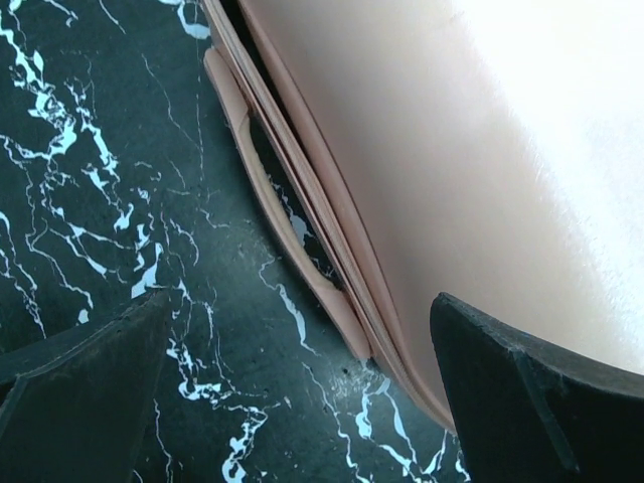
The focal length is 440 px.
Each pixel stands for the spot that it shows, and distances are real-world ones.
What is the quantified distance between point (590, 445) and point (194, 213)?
31.1 centimetres

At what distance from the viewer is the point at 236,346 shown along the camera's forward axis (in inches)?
13.13

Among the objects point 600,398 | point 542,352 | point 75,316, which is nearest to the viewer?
point 600,398

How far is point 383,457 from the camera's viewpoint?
342mm

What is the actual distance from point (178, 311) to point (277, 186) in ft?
0.405

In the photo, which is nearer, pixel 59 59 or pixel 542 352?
pixel 542 352

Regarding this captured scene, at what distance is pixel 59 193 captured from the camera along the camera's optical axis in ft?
1.065

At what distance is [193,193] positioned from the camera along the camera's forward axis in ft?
1.116

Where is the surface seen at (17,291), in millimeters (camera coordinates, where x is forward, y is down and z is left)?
(313, 37, 227)

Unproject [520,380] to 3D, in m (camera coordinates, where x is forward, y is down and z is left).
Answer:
(0.088, 0.028, -0.040)

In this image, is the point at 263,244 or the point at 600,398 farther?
the point at 263,244

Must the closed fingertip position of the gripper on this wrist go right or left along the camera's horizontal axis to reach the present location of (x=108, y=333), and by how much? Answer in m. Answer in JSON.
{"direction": "left", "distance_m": 0.042}

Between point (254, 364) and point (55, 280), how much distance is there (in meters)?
0.163

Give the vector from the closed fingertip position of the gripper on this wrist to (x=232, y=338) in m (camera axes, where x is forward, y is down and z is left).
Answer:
(0.185, 0.056, 0.061)

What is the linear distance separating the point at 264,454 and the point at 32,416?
289 mm

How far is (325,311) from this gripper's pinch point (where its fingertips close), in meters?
0.200

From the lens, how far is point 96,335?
0.318 feet

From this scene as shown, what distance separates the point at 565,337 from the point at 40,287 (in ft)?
1.113

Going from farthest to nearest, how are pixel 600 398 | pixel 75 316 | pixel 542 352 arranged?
pixel 75 316
pixel 542 352
pixel 600 398

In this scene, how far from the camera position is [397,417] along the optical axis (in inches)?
13.65

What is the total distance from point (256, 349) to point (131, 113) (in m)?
0.211

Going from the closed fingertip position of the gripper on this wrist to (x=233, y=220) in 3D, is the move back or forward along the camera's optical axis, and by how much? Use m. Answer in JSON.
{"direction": "forward", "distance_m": 0.194}

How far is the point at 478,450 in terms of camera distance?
0.109m

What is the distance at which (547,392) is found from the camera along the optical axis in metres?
0.079

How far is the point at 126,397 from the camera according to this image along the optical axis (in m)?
0.110

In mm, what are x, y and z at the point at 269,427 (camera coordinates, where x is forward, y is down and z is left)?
(331, 143, 41)

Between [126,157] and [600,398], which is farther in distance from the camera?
[126,157]
